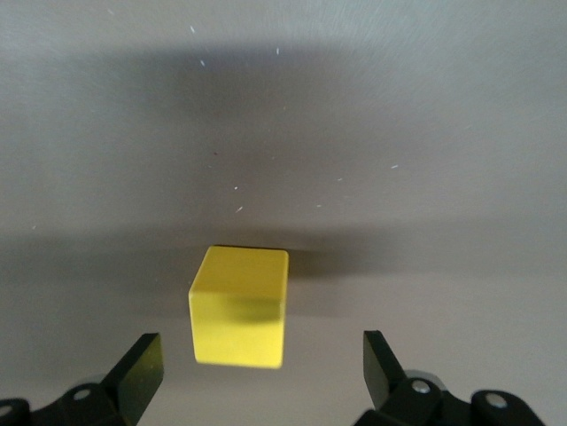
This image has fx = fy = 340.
With the gripper as reference, the yellow block sits to the left.
In the camera picture, the vertical way to aim at the yellow block is up.
From where the picture was taken, the yellow block is about eighteen centimetres away.
